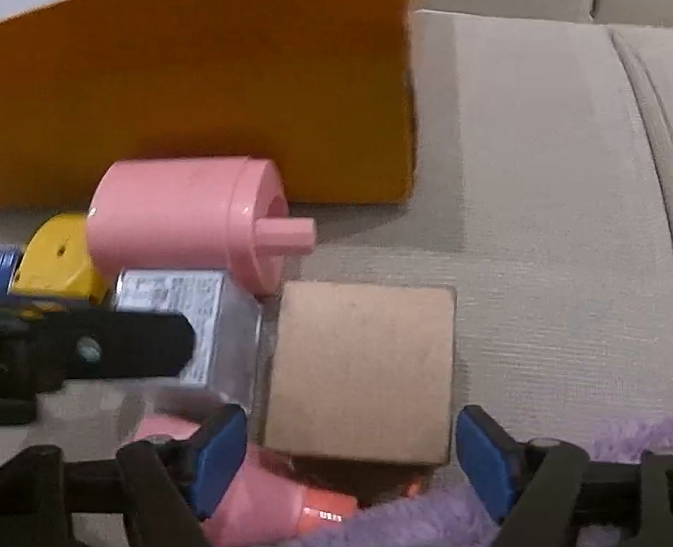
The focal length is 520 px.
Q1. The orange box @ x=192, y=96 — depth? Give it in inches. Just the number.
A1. 7.9

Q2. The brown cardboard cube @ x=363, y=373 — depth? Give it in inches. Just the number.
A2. 6.6

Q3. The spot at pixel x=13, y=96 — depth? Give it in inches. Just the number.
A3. 7.9

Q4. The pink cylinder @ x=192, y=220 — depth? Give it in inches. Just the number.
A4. 7.5

